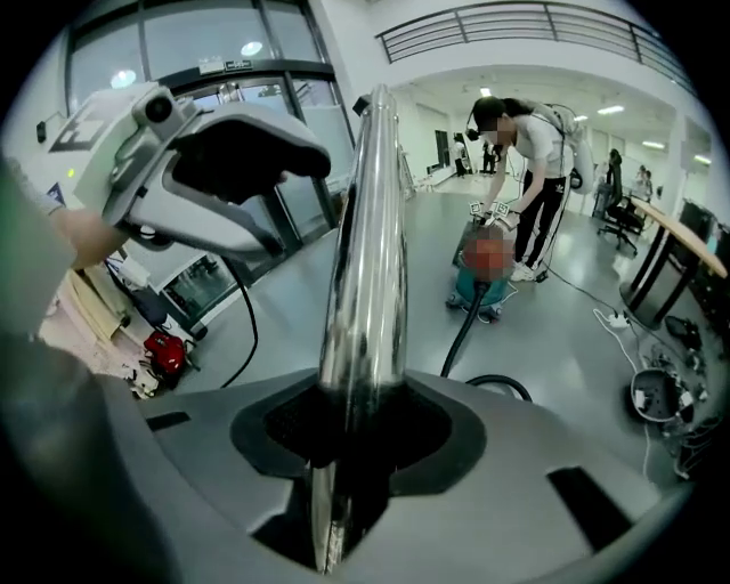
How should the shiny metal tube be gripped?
Grip it firmly around its smooth shaft, as polished metal can be slippery.
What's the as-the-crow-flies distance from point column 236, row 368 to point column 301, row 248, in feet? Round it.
Around 6 ft
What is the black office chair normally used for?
Sitting at a desk
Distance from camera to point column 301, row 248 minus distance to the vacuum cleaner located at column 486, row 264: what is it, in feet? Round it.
Around 6 ft
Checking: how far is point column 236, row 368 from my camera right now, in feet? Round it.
Around 4 ft
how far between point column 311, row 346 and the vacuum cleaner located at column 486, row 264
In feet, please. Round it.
Around 4 ft
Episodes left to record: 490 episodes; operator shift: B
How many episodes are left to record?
There are 490 episodes left to record.
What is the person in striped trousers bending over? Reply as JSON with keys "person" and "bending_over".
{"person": "person in striped trousers", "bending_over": "machine with a black hose"}
